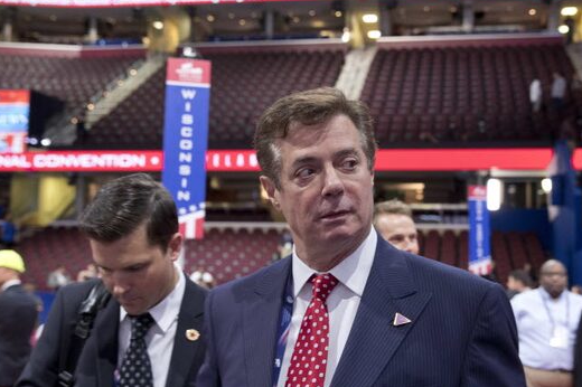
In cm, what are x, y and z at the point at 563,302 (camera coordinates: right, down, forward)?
(220, 88, 557)

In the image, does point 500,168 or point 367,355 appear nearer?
point 367,355

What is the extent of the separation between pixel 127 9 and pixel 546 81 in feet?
46.5

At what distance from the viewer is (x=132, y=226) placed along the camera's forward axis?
214 centimetres

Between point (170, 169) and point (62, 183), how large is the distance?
18.3 m

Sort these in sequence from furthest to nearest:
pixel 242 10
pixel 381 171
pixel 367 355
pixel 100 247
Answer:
pixel 242 10, pixel 381 171, pixel 100 247, pixel 367 355

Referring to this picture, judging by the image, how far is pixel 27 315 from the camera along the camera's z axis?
5711 mm

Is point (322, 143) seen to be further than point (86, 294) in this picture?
No

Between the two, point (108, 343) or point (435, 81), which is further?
point (435, 81)

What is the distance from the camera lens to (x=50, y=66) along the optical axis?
24.4 meters

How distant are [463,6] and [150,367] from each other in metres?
23.8

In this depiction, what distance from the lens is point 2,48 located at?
24902 millimetres

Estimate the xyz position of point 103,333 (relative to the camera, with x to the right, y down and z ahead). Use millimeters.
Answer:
(-590, 442, 2189)

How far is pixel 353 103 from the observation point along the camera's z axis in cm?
172

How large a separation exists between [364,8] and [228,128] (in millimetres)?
7955

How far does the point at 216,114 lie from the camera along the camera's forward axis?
1986cm

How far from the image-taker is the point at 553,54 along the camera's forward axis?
73.0ft

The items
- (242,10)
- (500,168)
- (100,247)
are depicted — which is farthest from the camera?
(242,10)

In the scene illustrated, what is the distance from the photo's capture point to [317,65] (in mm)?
23013

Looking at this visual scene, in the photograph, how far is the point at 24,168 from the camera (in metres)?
18.2

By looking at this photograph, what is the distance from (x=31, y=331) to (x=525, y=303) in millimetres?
4075

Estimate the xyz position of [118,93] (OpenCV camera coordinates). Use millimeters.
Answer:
(-5510, -3194, 22141)

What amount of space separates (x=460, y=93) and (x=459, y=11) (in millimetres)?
6312
